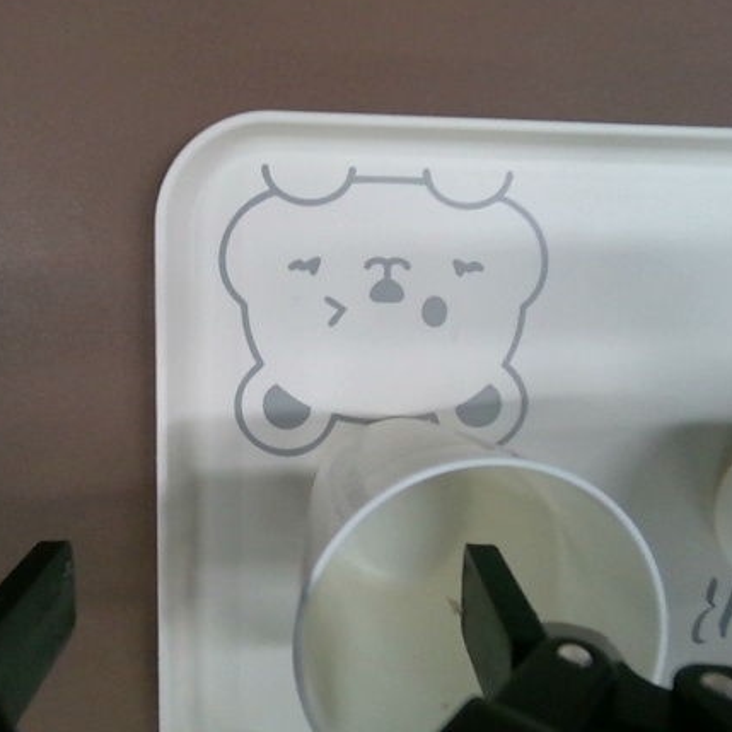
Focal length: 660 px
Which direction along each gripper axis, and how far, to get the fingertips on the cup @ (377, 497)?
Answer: 0.024 meters right, then 0.031 meters up, then 0.028 meters back.
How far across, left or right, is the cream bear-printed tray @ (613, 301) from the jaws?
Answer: 0.109 meters right.
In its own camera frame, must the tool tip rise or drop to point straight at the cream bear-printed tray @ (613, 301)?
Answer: Up.
